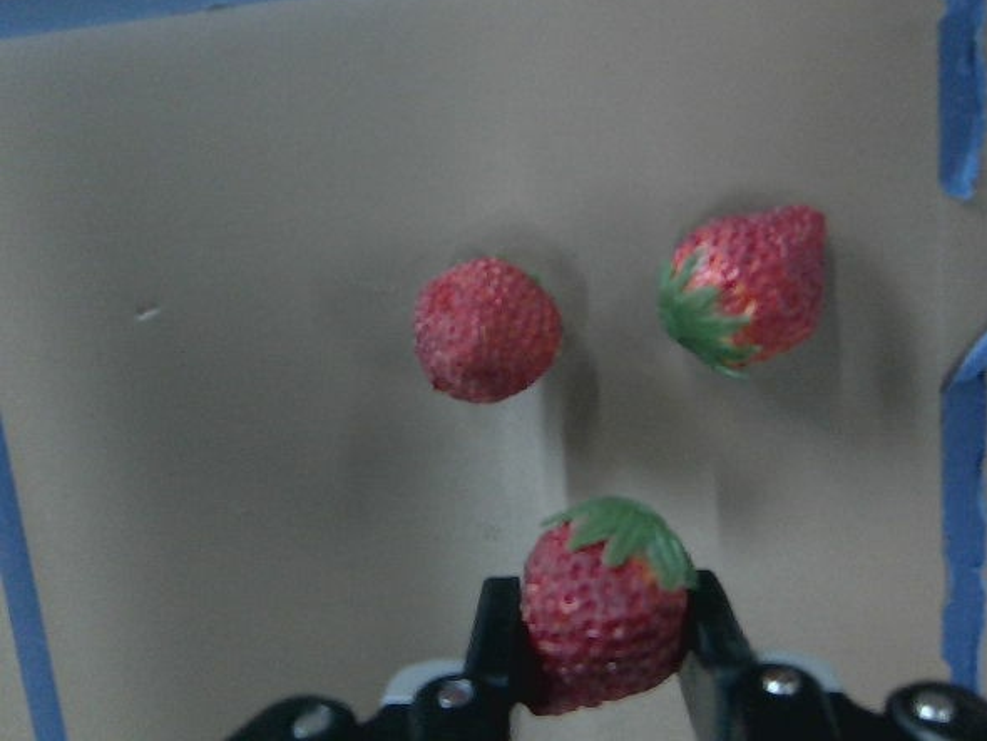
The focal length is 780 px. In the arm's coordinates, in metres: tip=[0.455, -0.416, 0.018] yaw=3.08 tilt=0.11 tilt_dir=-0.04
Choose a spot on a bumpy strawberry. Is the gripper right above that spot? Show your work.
Bumpy strawberry: at (745, 276)
Spot straight below the gripper: (596, 621)
Offset right in the image ≈ 0.029 m
Offset up in the image ≈ 0.071 m
Image right, in the arm's axes = (cos(yaw), sin(yaw)) = (cos(3.08), sin(3.08)) = (-0.998, 0.062)
Image up, in the arm's axes = (-sin(yaw), cos(yaw)) = (-0.062, -0.998)
Move = offset right × image right + offset up × image up = 0.029 × (-0.998, 0.062) + 0.071 × (-0.062, -0.998) = (-0.033, -0.069) m
Goal = tip + move = (0.455, -0.416) + (-0.033, -0.069) = (0.422, -0.485) m
Distance to move = √((-0.033)² + (-0.069)²) = 0.076 m
Lined up (within 0.02 m)? 0.076 ≥ 0.02, so no
